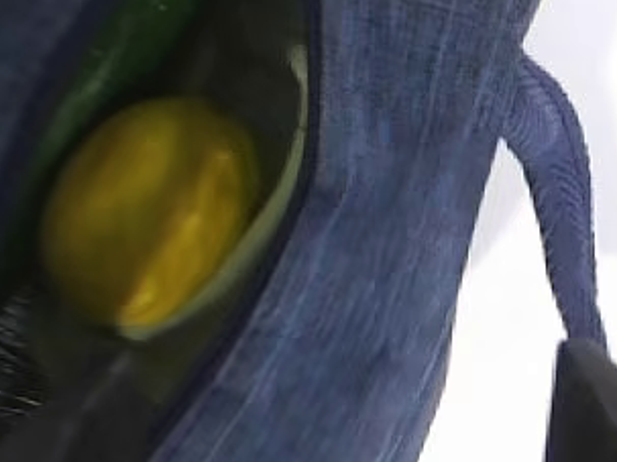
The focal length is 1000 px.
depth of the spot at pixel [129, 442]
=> 11.2 centimeters
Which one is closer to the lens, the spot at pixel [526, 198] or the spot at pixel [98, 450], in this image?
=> the spot at pixel [98, 450]
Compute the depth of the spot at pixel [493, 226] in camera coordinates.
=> 34.7 centimeters
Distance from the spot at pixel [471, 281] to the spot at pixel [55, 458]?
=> 26.9 centimeters
